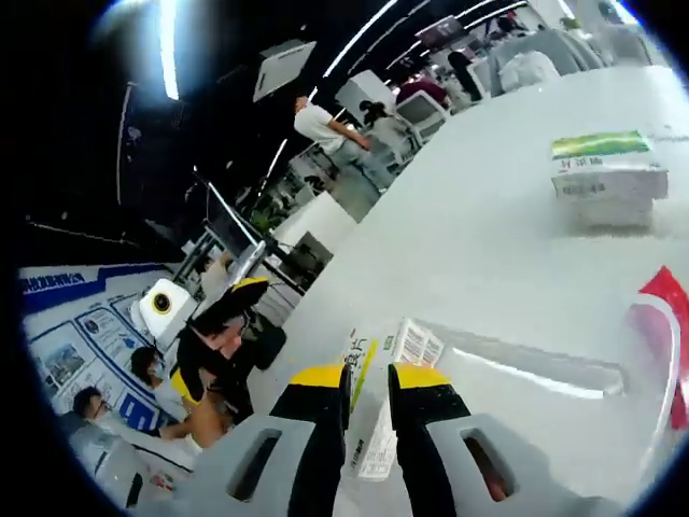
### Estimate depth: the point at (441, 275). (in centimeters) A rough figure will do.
The point at (441, 275) appears at a camera distance of 29 centimeters.

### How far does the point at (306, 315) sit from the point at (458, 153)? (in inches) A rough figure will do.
The actual distance between the point at (458, 153) and the point at (306, 315) is close to 23 inches.

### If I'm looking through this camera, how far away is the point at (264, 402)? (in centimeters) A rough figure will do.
From the lens, the point at (264, 402) is about 33 centimeters away.

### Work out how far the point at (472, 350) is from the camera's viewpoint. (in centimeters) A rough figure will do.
The point at (472, 350) appears at a camera distance of 19 centimeters.

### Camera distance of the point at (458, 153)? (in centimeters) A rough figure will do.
In this image, the depth of the point at (458, 153) is roughly 55 centimeters.

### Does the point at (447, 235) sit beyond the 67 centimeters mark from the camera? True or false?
False

